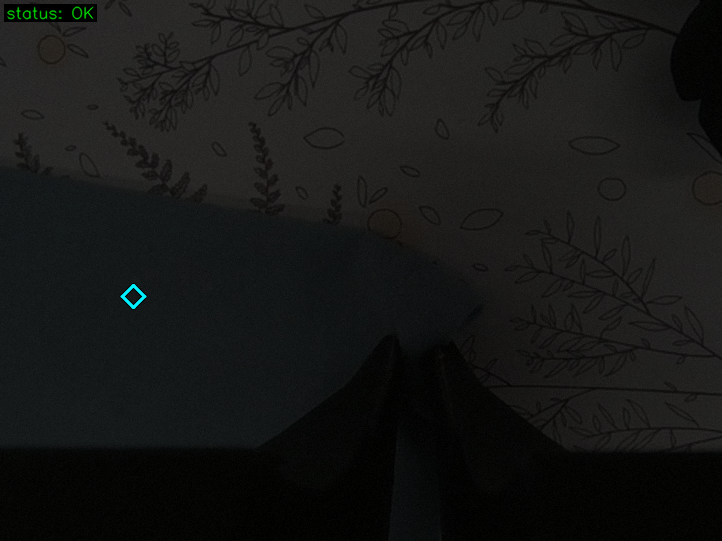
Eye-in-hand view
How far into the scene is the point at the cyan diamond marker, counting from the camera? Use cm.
I'd estimate 16.6 cm.

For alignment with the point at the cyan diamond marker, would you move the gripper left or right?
I'd say left.

